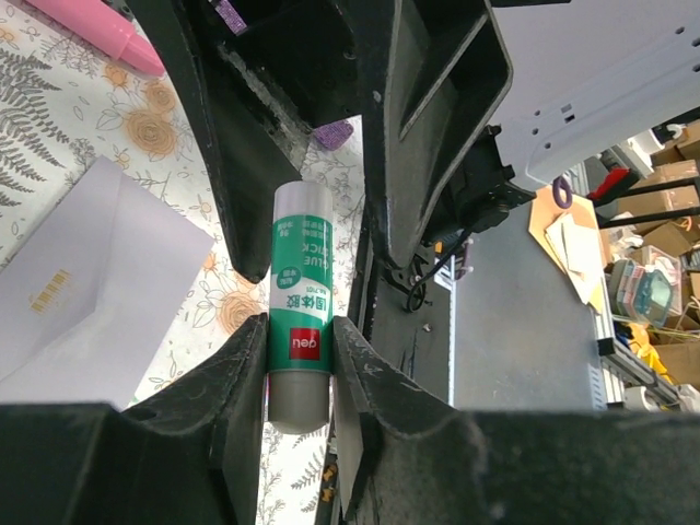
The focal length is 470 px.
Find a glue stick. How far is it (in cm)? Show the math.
Location: (302, 226)
Opposite edges: (298, 433), (302, 182)
Size in pixels = sqrt((302 - 298)^2 + (433 - 182)^2) = 251 px
True size ≈ 7.4 cm
Depth = focal length * true size / size in pixels = 470 * 7.4 / 251 = 13.9 cm
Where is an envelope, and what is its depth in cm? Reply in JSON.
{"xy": [54, 341], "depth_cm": 29.6}
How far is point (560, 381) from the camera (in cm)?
67.4
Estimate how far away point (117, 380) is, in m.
0.312
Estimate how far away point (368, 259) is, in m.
0.510
